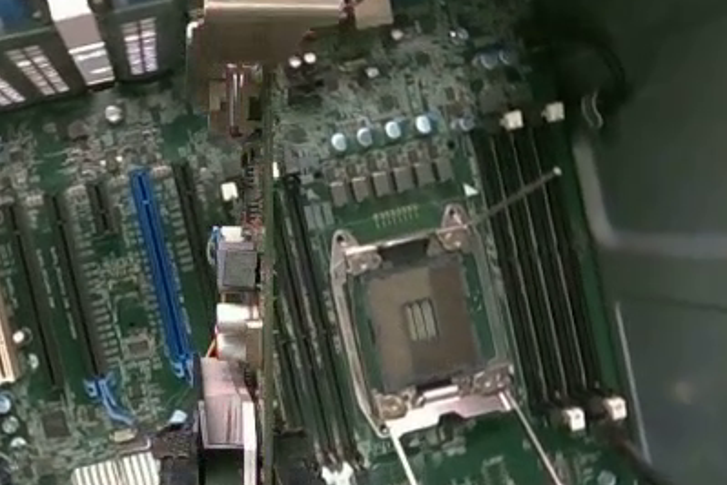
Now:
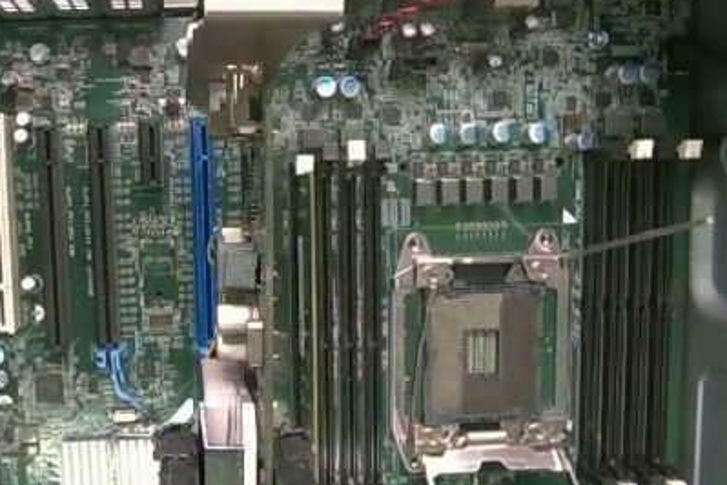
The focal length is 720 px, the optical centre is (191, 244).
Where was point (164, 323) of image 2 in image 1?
[142, 349]
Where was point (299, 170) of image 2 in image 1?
[226, 197]
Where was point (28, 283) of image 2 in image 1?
[18, 337]
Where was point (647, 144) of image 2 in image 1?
[516, 115]
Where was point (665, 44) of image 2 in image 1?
[517, 28]
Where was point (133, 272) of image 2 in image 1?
[107, 310]
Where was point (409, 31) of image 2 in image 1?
[295, 63]
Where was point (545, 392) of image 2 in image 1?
[484, 345]
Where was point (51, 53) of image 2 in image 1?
[3, 141]
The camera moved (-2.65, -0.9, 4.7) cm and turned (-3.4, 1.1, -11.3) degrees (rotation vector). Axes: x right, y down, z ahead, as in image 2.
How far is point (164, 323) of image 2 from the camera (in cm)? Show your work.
Match in image 1: (142, 349)
Lens distortion: small
With the camera's turn undone = (142, 349) rotated by (3.4, -1.1, 11.3) degrees = (113, 293)
Disparity in x = 113 - 164 = -51 px
Pixels from centre = 113 - 191 = -78 px
Depth = (focal length · move right - pixels from centre · move ahead) / disparity = (720 · (-2.65) - (-78) · 4.7) / (-51) = (-1908 - (-366.6)) / (-51) = -1541.4 / (-51) = 30.2 cm
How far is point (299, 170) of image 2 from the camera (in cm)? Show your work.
Match in image 1: (226, 197)
Lens distortion: small
With the camera's turn undone = (226, 197) rotated by (3.4, -1.1, 11.3) degrees = (225, 161)
Disparity in x = 225 - 299 = -74 px
Pixels from centre = 225 - 191 = 34 px
Depth = (focal length · move right - pixels from centre · move ahead) / disparity = (720 · (-2.65) - 34 · 4.7) / (-74) = (-1908 - 159.8) / (-74) = -2067.8 / (-74) = 27.9 cm
